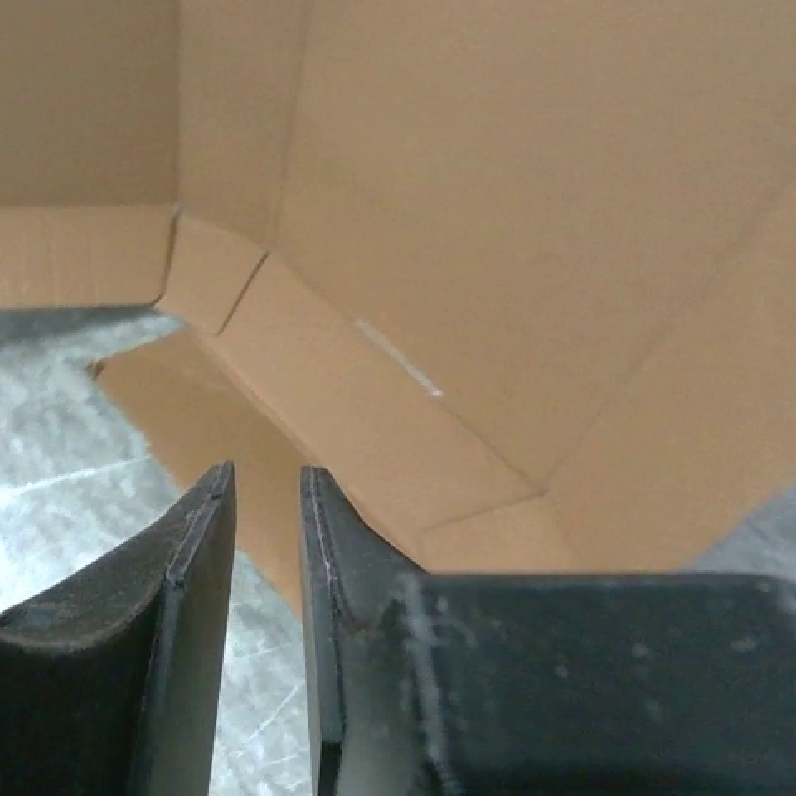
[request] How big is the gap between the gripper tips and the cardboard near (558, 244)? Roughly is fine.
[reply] Roughly 15 cm
